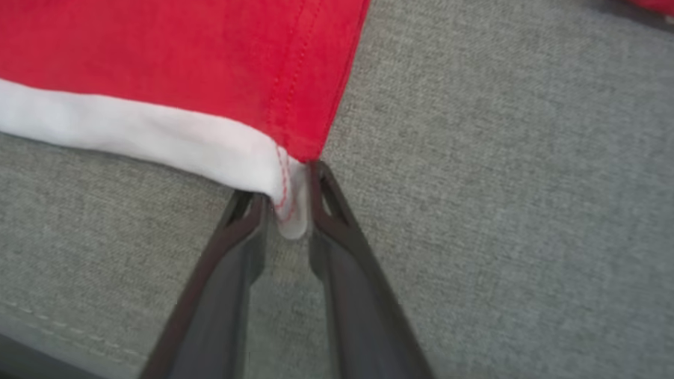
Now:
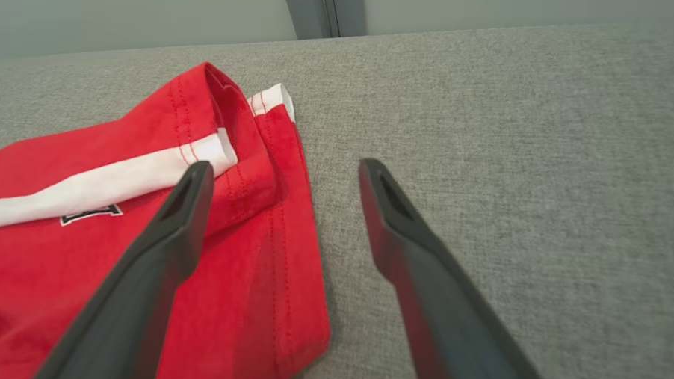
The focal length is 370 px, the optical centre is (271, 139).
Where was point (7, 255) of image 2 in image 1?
out of view
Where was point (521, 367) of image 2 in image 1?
on the gripper
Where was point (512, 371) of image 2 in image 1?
on the gripper
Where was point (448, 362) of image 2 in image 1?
on the gripper
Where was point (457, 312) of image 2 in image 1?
on the gripper
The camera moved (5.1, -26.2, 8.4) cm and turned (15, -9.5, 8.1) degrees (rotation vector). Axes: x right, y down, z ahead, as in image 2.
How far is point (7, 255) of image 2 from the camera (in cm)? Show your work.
Same point in image 1: out of view, so can't triangulate
Depth ≈ 16.5 cm
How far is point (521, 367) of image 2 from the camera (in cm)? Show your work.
Same point in image 1: it moves with the camera, so can't triangulate
Depth ≈ 5.4 cm
